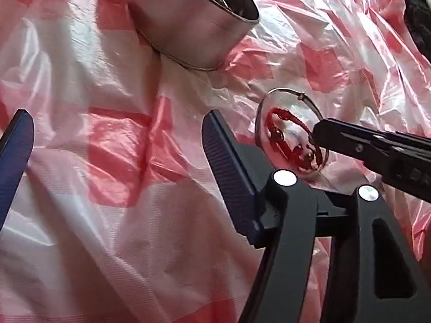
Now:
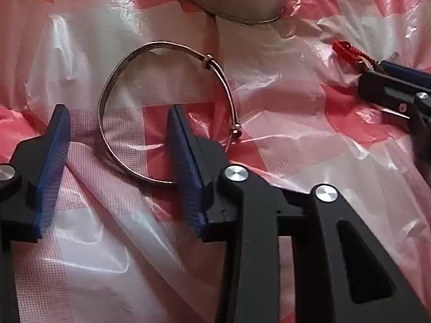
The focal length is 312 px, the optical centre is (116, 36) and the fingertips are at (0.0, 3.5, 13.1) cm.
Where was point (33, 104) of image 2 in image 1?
out of view
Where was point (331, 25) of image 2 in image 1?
[260, 87]
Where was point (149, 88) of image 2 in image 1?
[96, 98]
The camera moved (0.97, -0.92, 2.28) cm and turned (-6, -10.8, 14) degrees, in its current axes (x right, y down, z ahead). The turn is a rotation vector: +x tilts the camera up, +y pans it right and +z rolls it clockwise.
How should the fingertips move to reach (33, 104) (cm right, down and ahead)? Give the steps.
In image 1: out of view, so can't triangulate
Depth by eye: about 12.8 cm
Right of the camera = (x - centre x) * depth / focal length = (33 - 116) * 12.8 / 312 = -3.4 cm
Down from the camera = (y - centre y) * depth / focal length = (104 - 36) * 12.8 / 312 = 2.8 cm
From the fingertips = (right, down, depth) - fingertips = (-3.4, 2.8, 12.8) - (0.0, 3.5, 13.1) = (-3.4, -0.7, -0.3) cm
Between the fingers? maybe
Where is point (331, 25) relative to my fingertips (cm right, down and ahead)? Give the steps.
In image 1: (260, 87)
Lens distortion: too large to triangulate
Depth by eye: about 17.2 cm
Right of the camera: about 14.4 cm
Down from the camera: about -0.7 cm
From the fingertips = (right, down, depth) - fingertips = (14.4, -0.7, 17.2) - (0.0, 3.5, 13.1) = (14.4, -4.2, 4.1) cm
Between the fingers? no
